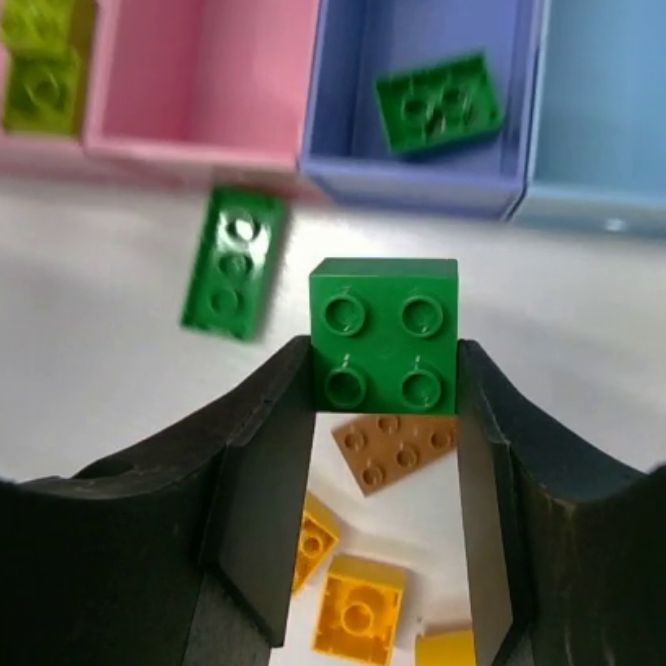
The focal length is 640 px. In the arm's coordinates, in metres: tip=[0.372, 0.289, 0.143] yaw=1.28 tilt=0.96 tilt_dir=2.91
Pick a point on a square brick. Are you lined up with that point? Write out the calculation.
Square brick: pixel (383, 337)
Spot straight below the gripper: (385, 354)
Gap right in the picture ≈ 0.002 m
Gap up in the picture ≈ 0.005 m
Picture right, in the arm's axes = (cos(yaw), sin(yaw)) = (cos(1.28), sin(1.28)) = (0.287, 0.958)
Picture up, in the arm's axes = (-sin(yaw), cos(yaw)) = (-0.958, 0.287)
Move = gap right × picture right + gap up × picture up = 0.002 × (0.287, 0.958) + 0.005 × (-0.958, 0.287) = (-0.004, 0.003) m
New position = tip + move = (0.372, 0.289) + (-0.004, 0.003) = (0.368, 0.292) m
Length of the move = √((-0.004)² + 0.003²) = 0.005 m
Lined up (within 0.02 m)? 0.005 < 0.02, so yes
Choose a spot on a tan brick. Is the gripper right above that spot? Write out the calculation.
Tan brick: pixel (393, 448)
Spot straight below the gripper: (385, 354)
Gap right in the picture ≈ -0.011 m
Gap up in the picture ≈ -0.043 m
Picture right, in the arm's axes = (cos(yaw), sin(yaw)) = (cos(1.28), sin(1.28)) = (0.287, 0.958)
Picture up, in the arm's axes = (-sin(yaw), cos(yaw)) = (-0.958, 0.287)
Move = gap right × picture right + gap up × picture up = -0.011 × (0.287, 0.958) + (-0.043) × (-0.958, 0.287) = (0.038, -0.023) m
New position = tip + move = (0.372, 0.289) + (0.038, -0.023) = (0.410, 0.266) m
Length of the move = √(0.038² + (-0.023)²) = 0.044 m
Lined up (within 0.02 m)? 0.044 ≥ 0.02, so no
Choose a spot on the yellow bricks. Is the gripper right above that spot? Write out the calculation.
Yellow bricks: pixel (360, 606)
Spot straight below the gripper: (385, 354)
Gap right in the picture ≈ -0.023 m
Gap up in the picture ≈ -0.104 m
Picture right, in the arm's axes = (cos(yaw), sin(yaw)) = (cos(1.28), sin(1.28)) = (0.287, 0.958)
Picture up, in the arm's axes = (-sin(yaw), cos(yaw)) = (-0.958, 0.287)
Move = gap right × picture right + gap up × picture up = -0.023 × (0.287, 0.958) + (-0.104) × (-0.958, 0.287) = (0.093, -0.052) m
New position = tip + move = (0.372, 0.289) + (0.093, -0.052) = (0.465, 0.237) m
Length of the move = √(0.093² + (-0.052)²) = 0.107 m
Lined up (within 0.02 m)? 0.107 ≥ 0.02, so no
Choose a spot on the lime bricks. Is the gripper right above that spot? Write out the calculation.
Lime bricks: pixel (43, 96)
Spot straight below the gripper: (385, 354)
Gap right in the picture ≈ -0.159 m
Gap up in the picture ≈ 0.102 m
Picture right, in the arm's axes = (cos(yaw), sin(yaw)) = (cos(1.28), sin(1.28)) = (0.287, 0.958)
Picture up, in the arm's axes = (-sin(yaw), cos(yaw)) = (-0.958, 0.287)
Move = gap right × picture right + gap up × picture up = -0.159 × (0.287, 0.958) + 0.102 × (-0.958, 0.287) = (-0.143, -0.123) m
New position = tip + move = (0.372, 0.289) + (-0.143, -0.123) = (0.229, 0.166) m
Length of the move = √((-0.143)² + (-0.123)²) = 0.189 m
Lined up (within 0.02 m)? 0.189 ≥ 0.02, so no
